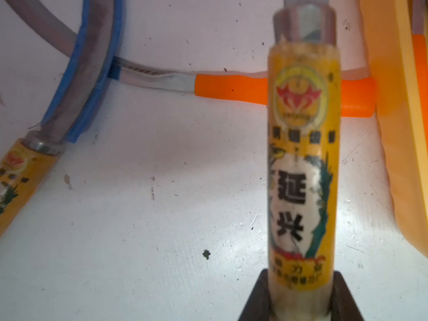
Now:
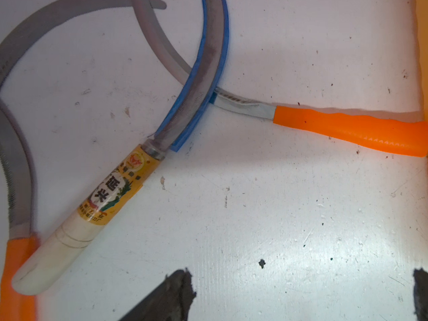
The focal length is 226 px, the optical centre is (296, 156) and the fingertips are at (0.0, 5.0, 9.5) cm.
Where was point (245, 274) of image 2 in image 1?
[189, 269]
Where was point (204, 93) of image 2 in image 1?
[99, 66]
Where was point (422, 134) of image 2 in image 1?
[367, 92]
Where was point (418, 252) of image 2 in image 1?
[374, 217]
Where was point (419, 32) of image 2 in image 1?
out of view
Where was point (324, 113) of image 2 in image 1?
[255, 78]
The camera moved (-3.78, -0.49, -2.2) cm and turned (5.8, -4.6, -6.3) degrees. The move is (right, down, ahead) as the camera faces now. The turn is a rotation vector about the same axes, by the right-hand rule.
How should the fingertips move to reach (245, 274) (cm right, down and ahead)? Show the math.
In image 1: (189, 269)
Lens distortion: small
Without the rotation = (189, 269) rotated by (-5.8, 4.6, 6.3) degrees = (192, 282)
Disparity in x = 192 - 245 = -53 px
Pixels from centre = 192 - 296 = -104 px
Depth = (focal length · move right - pixels from centre · move ahead) / disparity = (226 · (-3.78) - (-104) · (-2.2)) / (-53) = (-854.28 - 228.8) / (-53) = -1083.08 / (-53) = 20.4 cm
Right of the camera ≈ -4.6 cm
Down from the camera ≈ 10.1 cm
From the fingertips = (right, down, depth) - fingertips = (-4.6, 10.1, 20.4) - (0.0, 5.0, 9.5) = (-4.6, 5.1, 10.9) cm
Between the fingers? no
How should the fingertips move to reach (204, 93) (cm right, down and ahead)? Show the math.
In image 1: (99, 66)
Lens distortion: small
Without the rotation = (99, 66) rotated by (-5.8, 4.6, 6.3) degrees = (144, 78)
Disparity in x = 144 - 204 = -60 px
Pixels from centre = 144 - 296 = -152 px
Depth = (focal length · move right - pixels from centre · move ahead) / disparity = (226 · (-3.78) - (-152) · (-2.2)) / (-60) = (-854.28 - 334.4) / (-60) = -1188.68 / (-60) = 19.8 cm
Right of the camera ≈ -8.0 cm
Down from the camera ≈ -5.2 cm
From the fingertips = (right, down, depth) - fingertips = (-8.0, -5.2, 19.8) - (0.0, 5.0, 9.5) = (-8.0, -10.2, 10.3) cm
Between the fingers? no
